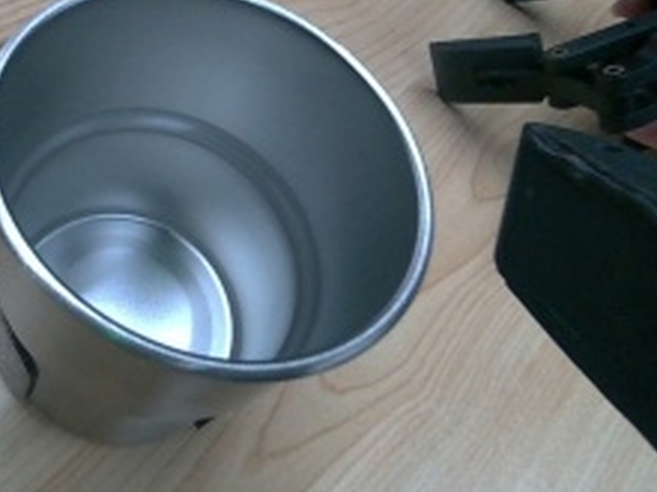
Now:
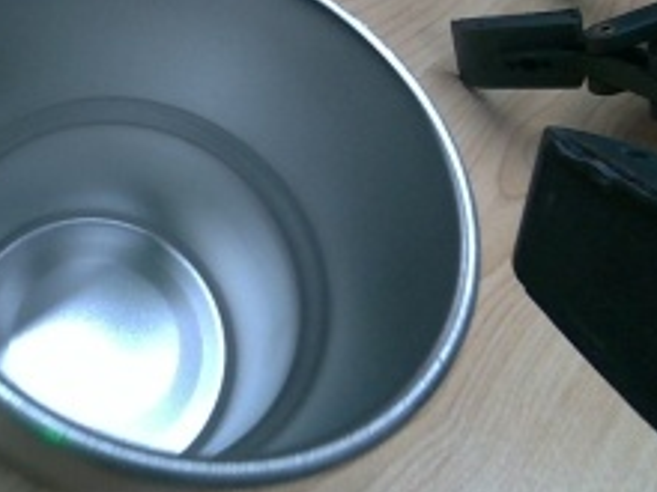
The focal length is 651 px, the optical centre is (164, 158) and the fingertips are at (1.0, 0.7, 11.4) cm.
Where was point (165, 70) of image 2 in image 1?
[185, 87]
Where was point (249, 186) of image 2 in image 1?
[253, 183]
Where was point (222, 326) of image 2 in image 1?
[228, 303]
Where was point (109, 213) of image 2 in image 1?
[130, 210]
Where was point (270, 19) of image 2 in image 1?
[272, 44]
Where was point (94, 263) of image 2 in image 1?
[117, 253]
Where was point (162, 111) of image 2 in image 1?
[182, 121]
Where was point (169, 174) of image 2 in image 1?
[185, 175]
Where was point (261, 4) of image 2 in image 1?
[265, 32]
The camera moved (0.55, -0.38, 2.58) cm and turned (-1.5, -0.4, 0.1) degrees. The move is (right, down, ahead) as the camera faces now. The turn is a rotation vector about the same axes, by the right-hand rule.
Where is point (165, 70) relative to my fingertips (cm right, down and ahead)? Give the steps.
Same point in image 1: (185, 87)
Lens distortion: small
Without the rotation = (185, 87) rotated by (1.5, 0.4, -0.1) degrees = (189, 70)
Disparity in x = 189 - 165 = 24 px
Pixels from centre = 189 - 164 = 25 px
Depth = (focal length * move right - pixels from centre * move ahead) / disparity = (651 * 0.55 - 25 * 2.58) / 24 = (358.05 - 64.5) / 24 = 293.55 / 24 = 12.2 cm
Right of the camera = (x - centre x) * depth / focal length = (165 - 164) * 12.2 / 651 = 0.0 cm
Down from the camera = (y - centre y) * depth / focal length = (70 - 158) * 12.2 / 651 = -1.6 cm
From the fingertips = (right, down, depth) - fingertips = (0.0, -1.6, 12.2) - (1.0, 0.7, 11.4) = (-1.0, -2.3, 0.8) cm
Would the fingertips close on that exact spot? no
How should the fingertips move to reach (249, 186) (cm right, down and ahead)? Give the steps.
Same point in image 1: (253, 183)
Lens distortion: small
Without the rotation = (253, 183) rotated by (1.5, 0.4, -0.1) degrees = (258, 166)
Disparity in y = 166 - 186 = -20 px
Pixels from centre = 166 - 158 = 8 px
Depth = (focal length * move down - pixels from centre * move ahead) / disparity = (651 * (-0.38) - 8 * 2.58) / (-20) = (-247.38 - 20.64) / (-20) = -268.02 / (-20) = 13.4 cm
Right of the camera = (x - centre x) * depth / focal length = (249 - 164) * 13.4 / 651 = 1.7 cm
Down from the camera = (y - centre y) * depth / focal length = (186 - 158) * 13.4 / 651 = 0.6 cm
From the fingertips = (right, down, depth) - fingertips = (1.7, 0.6, 13.4) - (1.0, 0.7, 11.4) = (0.7, -0.1, 2.0) cm
Would the fingertips close on that exact spot? no
